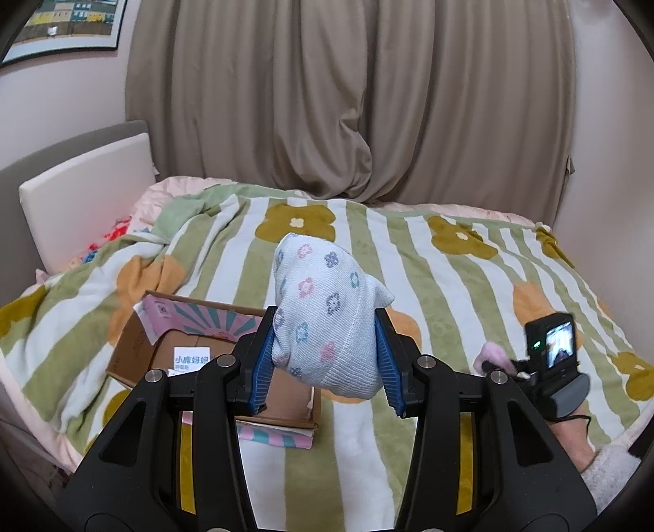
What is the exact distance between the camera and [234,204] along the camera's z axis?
82.0cm

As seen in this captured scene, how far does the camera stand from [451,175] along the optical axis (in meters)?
1.025

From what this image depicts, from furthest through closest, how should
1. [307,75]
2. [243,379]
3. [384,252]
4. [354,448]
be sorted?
[307,75]
[384,252]
[354,448]
[243,379]

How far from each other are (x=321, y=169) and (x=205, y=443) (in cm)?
96.5

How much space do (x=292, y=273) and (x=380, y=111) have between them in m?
0.931

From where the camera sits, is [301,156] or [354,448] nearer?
[354,448]

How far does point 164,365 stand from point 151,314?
9.3 cm

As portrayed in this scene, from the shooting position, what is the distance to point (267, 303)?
517 mm

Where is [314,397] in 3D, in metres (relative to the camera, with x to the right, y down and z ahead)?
(-0.016, 0.180, 0.267)

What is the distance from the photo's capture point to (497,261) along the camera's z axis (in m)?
0.623

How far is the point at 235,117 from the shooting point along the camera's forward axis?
0.901 metres

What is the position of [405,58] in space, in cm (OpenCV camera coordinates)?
(28.9, -71.0, 70.1)

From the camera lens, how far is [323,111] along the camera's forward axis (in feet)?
2.767

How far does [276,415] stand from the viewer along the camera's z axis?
0.309 meters

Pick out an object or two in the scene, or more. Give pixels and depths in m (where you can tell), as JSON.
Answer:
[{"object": "open box", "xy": [213, 356]}, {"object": "white sock", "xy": [327, 319], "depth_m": 0.094}, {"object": "blanket", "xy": [450, 287], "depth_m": 0.563}]

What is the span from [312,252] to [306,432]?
0.790 ft

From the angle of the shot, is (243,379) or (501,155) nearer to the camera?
(243,379)

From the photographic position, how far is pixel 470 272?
1.915ft
